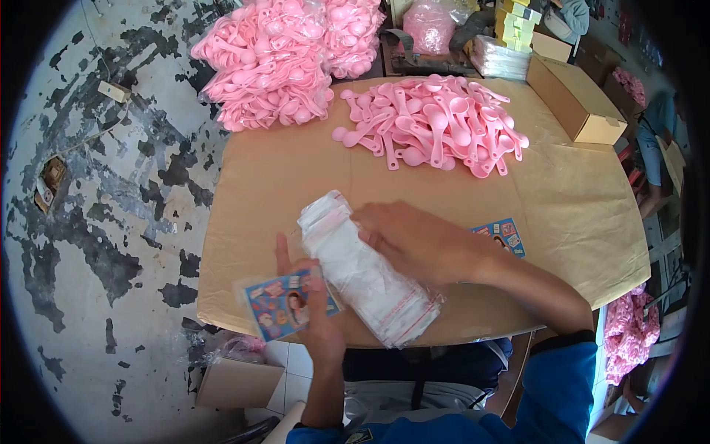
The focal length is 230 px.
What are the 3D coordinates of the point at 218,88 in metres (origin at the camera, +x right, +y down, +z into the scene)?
(-0.315, -0.310, 0.411)

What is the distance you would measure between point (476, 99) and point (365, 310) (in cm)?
45.4

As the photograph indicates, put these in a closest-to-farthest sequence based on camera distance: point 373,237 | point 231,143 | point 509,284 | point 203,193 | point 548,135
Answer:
point 509,284
point 373,237
point 548,135
point 231,143
point 203,193

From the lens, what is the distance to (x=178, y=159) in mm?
759

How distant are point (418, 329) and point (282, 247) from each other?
20.1 cm

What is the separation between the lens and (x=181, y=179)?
78.5 cm

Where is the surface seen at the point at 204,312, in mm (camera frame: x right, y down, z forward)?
(-294, 191, 361)

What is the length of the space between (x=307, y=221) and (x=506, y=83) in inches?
24.23

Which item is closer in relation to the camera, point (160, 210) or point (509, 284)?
point (509, 284)

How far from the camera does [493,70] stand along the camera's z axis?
44.2 cm

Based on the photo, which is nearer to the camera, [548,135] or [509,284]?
[509,284]

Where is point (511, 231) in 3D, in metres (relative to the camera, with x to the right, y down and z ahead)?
(0.226, 0.018, 0.261)

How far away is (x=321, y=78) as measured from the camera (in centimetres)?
44.4

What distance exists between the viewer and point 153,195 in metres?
0.641

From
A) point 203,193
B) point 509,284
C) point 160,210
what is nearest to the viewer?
point 509,284

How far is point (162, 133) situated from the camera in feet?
2.114

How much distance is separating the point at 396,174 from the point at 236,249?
13.30 inches

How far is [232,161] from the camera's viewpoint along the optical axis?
50.3 centimetres

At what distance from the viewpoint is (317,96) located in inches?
17.93

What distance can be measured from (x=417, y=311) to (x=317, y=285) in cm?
14.1

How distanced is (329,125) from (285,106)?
0.110m

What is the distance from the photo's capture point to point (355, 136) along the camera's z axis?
421 mm

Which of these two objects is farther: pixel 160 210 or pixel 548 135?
pixel 160 210
